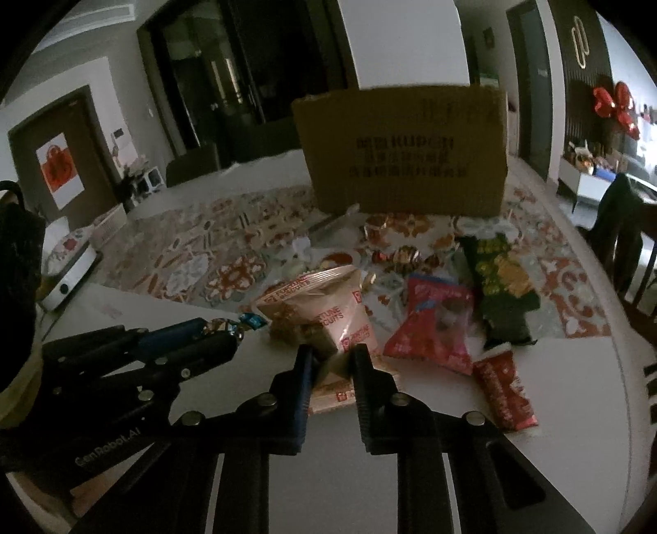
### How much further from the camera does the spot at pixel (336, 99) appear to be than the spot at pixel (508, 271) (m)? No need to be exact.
0.05

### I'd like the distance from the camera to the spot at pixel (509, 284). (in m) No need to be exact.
0.16

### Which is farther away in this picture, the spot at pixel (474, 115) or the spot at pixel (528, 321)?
spot at pixel (474, 115)

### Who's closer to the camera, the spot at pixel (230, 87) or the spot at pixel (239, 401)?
spot at pixel (239, 401)

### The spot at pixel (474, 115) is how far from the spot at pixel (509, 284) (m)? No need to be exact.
0.16

